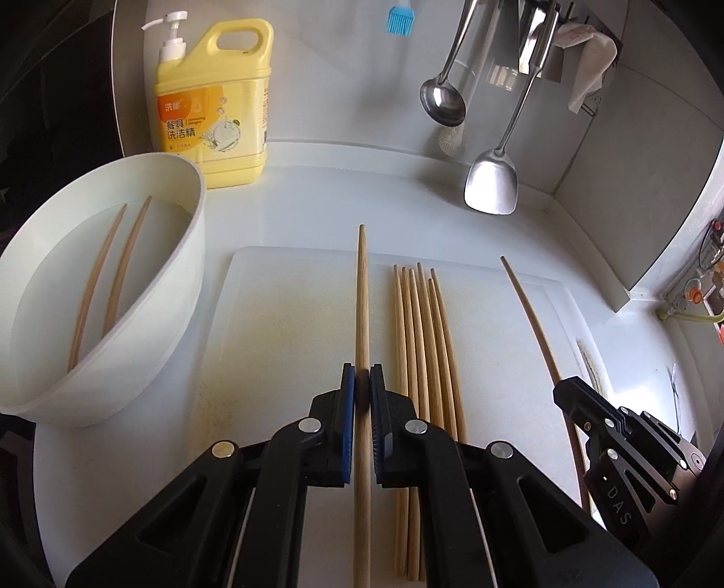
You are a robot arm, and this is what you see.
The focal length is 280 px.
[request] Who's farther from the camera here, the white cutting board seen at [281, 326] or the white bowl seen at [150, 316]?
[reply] I'd go with the white cutting board.
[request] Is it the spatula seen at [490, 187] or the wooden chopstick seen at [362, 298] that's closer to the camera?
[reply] The wooden chopstick is closer.
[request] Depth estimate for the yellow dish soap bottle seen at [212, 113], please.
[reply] 0.218 meters, roughly.
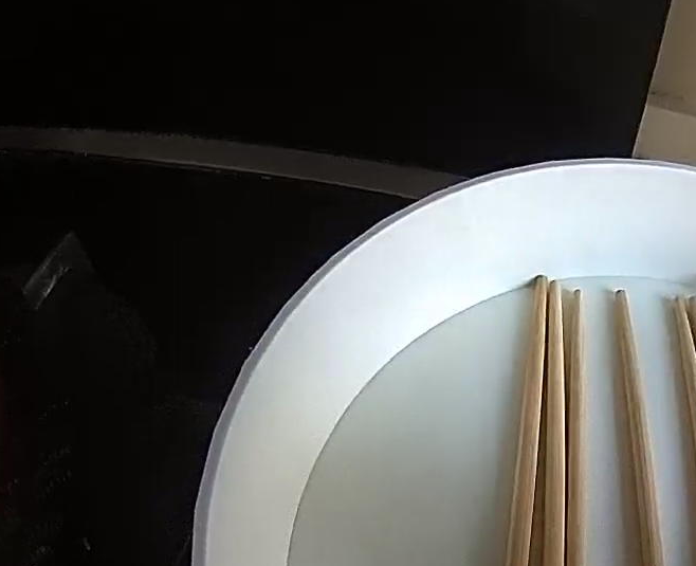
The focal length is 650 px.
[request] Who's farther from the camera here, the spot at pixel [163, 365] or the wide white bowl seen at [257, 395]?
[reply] I'd go with the spot at pixel [163, 365].
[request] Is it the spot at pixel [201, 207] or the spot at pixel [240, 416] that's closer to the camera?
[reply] The spot at pixel [240, 416] is closer.
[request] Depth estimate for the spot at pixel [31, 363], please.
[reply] 0.179 meters, roughly.
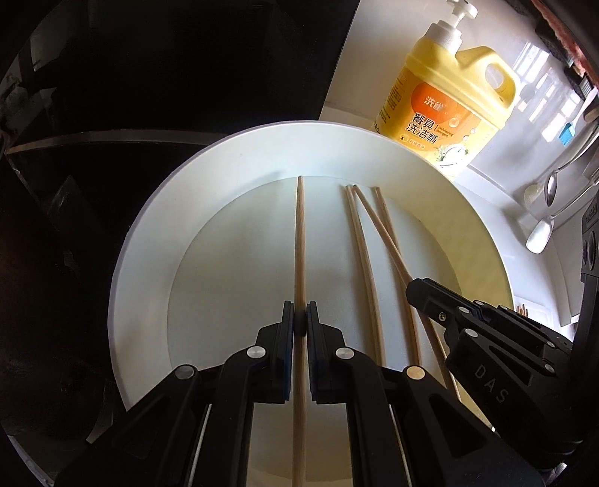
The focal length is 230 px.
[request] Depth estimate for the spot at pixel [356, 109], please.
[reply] 0.265 meters, roughly.
